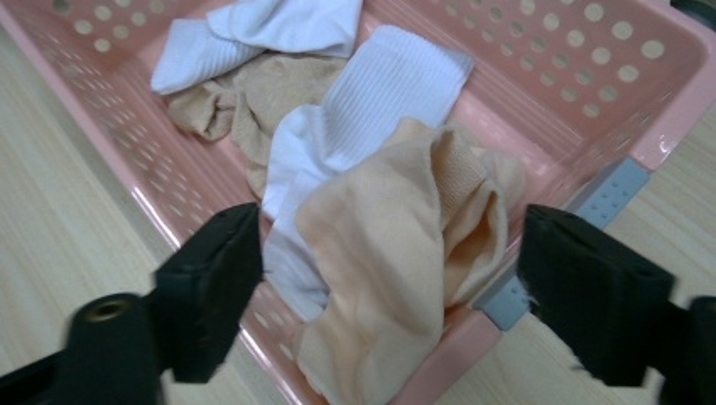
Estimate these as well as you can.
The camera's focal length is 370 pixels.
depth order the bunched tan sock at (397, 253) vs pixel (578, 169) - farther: Pixel (578, 169).
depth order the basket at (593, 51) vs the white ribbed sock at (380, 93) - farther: The white ribbed sock.
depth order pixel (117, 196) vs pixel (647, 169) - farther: Pixel (117, 196).
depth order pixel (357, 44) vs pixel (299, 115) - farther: Pixel (357, 44).
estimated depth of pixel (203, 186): 0.226 m.
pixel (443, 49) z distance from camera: 0.234 m.
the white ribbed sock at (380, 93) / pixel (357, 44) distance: 0.050 m.
